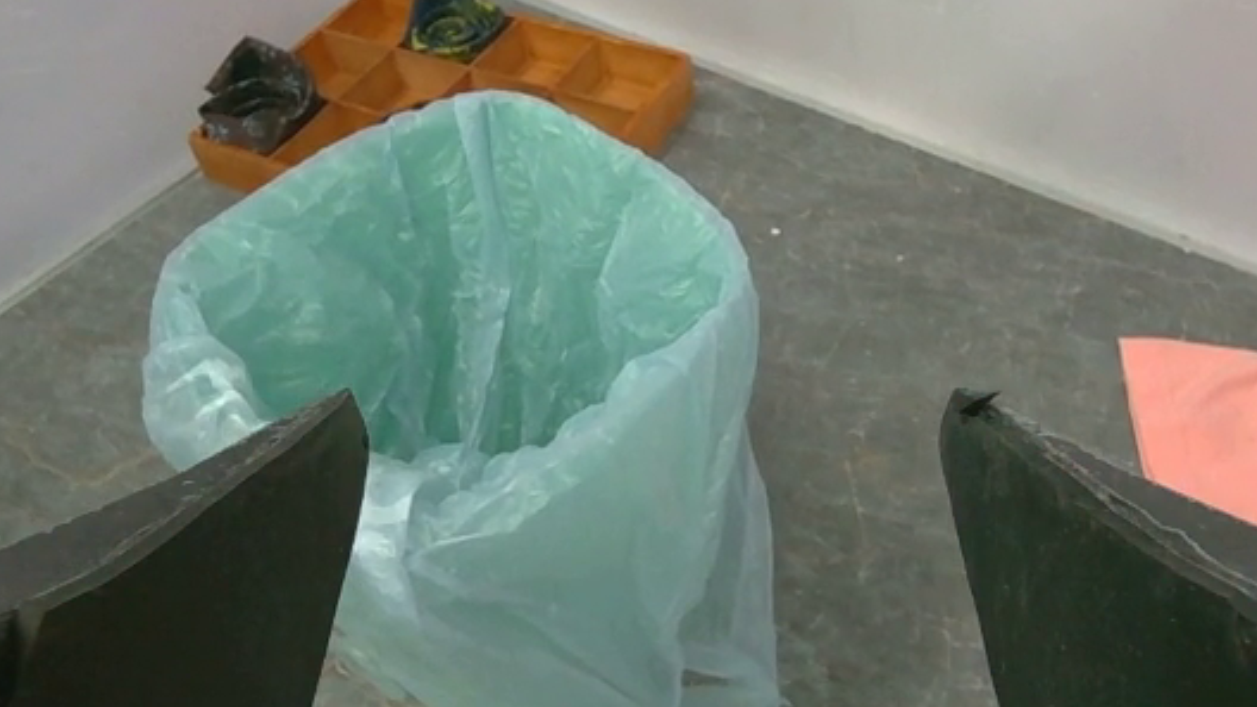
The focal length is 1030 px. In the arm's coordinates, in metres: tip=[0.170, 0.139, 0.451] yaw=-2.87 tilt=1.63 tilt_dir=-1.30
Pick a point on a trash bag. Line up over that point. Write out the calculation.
Trash bag: at (479, 272)
Going straight down, the gripper lands: below the image
Gap right in the image ≈ -0.111 m
Gap up in the image ≈ 0.283 m
Image right, in the arm's axes = (cos(yaw), sin(yaw)) = (cos(-2.87), sin(-2.87)) = (-0.963, -0.268)
Image up, in the arm's axes = (-sin(yaw), cos(yaw)) = (0.268, -0.963)
Move = gap right · image right + gap up · image up = -0.111 · (-0.963, -0.268) + 0.283 · (0.268, -0.963) = (0.183, -0.243) m
Goal = tip + move = (0.170, 0.139) + (0.183, -0.243) = (0.353, -0.104) m
Distance to move = √(0.183² + (-0.243)²) = 0.304 m
Lined up before moving (within 0.02 m)? 0.304 ≥ 0.02, so no
